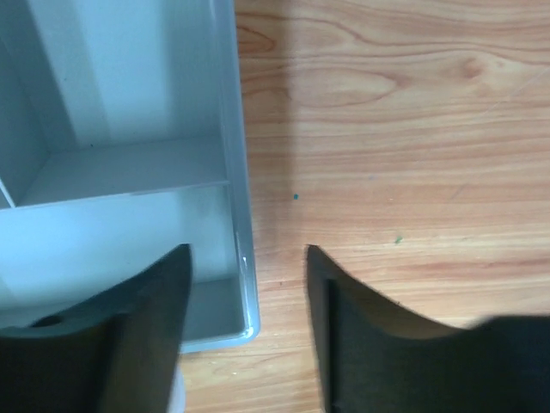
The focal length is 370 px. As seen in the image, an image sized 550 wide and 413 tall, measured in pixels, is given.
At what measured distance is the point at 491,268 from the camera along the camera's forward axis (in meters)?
0.23

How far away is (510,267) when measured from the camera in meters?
0.23

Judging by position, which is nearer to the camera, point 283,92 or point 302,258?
point 283,92

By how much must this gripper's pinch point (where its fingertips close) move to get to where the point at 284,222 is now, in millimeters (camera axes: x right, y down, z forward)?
(15, -11, 28)

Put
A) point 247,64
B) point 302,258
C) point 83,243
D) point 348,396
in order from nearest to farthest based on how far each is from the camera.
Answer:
point 348,396 < point 247,64 < point 83,243 < point 302,258

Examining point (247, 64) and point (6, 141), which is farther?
point (247, 64)

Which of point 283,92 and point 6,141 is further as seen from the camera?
point 283,92

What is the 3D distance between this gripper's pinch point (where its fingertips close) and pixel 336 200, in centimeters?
5.2

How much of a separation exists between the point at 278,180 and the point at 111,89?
0.07m

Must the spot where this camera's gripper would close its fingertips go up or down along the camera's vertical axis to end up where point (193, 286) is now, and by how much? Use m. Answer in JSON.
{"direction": "down", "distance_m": 0.022}

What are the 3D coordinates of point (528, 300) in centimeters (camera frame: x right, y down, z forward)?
(17.2, 6.4, 25.5)

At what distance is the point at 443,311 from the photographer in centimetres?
24.5

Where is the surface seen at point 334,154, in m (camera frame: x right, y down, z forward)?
(0.026, -0.022, 0.160)

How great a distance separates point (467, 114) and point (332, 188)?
65 mm

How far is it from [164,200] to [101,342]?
99 mm

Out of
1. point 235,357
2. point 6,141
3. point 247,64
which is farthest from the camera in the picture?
point 235,357

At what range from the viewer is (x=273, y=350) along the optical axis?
0.24 m

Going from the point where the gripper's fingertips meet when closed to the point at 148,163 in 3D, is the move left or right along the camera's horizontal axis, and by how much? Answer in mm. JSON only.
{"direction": "left", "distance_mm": 33}

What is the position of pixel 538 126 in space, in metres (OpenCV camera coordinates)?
(0.120, -0.037, 0.171)

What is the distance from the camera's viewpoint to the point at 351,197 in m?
0.17

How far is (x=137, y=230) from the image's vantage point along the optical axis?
163 millimetres

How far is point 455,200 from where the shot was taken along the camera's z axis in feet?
0.62

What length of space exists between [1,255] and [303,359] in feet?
0.61

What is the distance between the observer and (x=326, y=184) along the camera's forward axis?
168 mm

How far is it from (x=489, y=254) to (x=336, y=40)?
0.16 metres

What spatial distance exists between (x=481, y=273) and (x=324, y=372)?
17.1cm

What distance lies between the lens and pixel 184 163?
127mm
